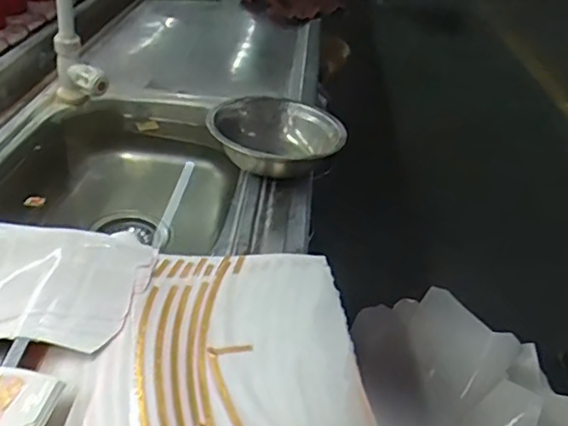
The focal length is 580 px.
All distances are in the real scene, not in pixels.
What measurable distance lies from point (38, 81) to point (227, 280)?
67.1 cm

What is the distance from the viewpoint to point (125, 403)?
400mm

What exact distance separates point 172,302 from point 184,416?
0.115 meters

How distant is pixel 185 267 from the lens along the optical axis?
0.530 m

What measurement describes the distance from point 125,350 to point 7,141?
44.6 centimetres

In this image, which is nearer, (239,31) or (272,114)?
(272,114)

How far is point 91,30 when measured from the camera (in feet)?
4.673

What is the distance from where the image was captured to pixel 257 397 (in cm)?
41.7

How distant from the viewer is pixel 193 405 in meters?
0.405

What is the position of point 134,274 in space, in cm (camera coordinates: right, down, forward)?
(-13.1, 5.4, 50.5)

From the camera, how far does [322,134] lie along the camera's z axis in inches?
29.26

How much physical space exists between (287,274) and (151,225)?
29.8cm

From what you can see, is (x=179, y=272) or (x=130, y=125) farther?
(x=130, y=125)

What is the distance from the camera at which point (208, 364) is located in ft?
1.439

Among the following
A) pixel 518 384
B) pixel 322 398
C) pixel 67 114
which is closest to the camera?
pixel 322 398

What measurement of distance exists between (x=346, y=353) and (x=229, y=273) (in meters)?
0.131

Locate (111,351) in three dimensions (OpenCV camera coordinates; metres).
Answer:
(-0.131, 0.105, 0.437)

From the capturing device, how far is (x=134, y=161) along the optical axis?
841 millimetres

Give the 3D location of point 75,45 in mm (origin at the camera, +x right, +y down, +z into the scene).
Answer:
(-301, -241, 826)

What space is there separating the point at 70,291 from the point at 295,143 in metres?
0.374

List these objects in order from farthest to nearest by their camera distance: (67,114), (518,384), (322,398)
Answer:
(518,384), (67,114), (322,398)

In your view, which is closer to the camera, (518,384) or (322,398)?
(322,398)

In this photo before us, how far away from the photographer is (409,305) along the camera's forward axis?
1.009m
